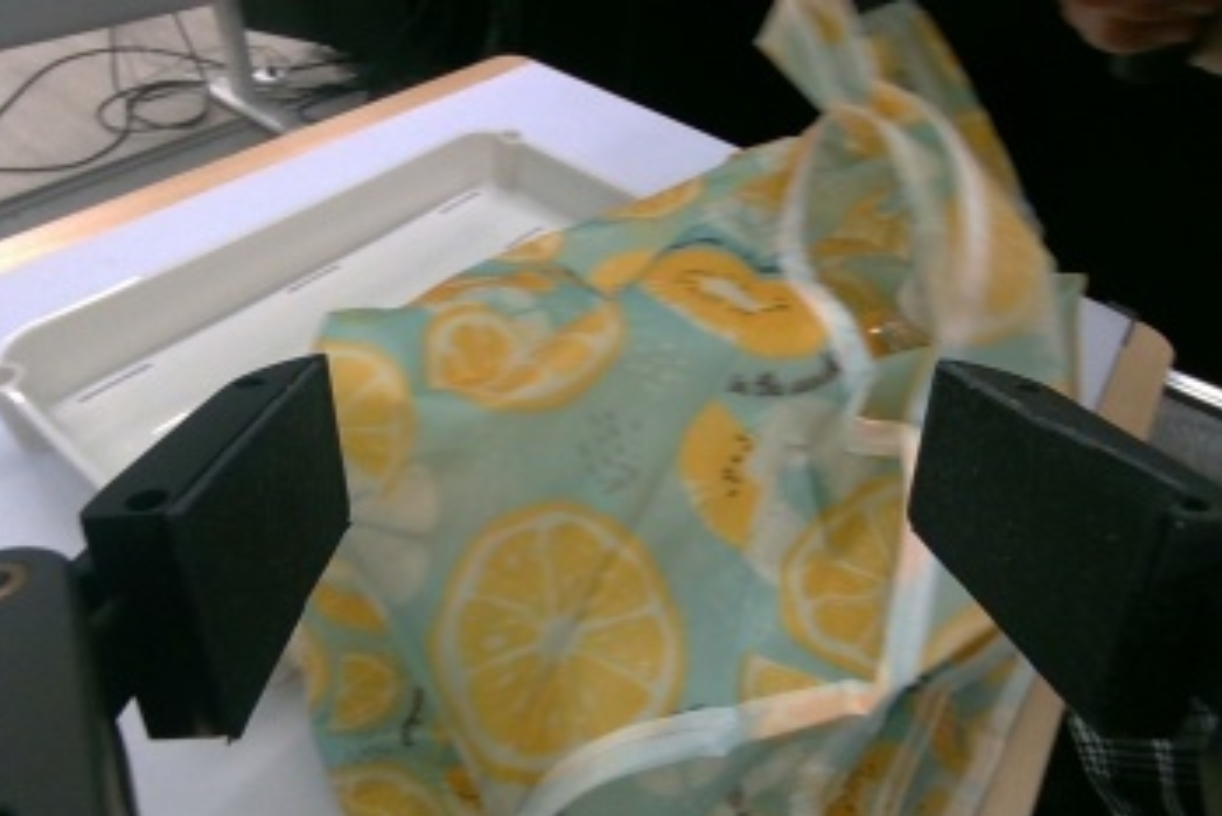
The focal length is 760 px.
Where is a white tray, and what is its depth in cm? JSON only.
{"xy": [106, 369], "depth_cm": 36.0}
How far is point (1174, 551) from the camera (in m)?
0.07
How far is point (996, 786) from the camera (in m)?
0.26
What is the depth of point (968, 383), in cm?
9.6
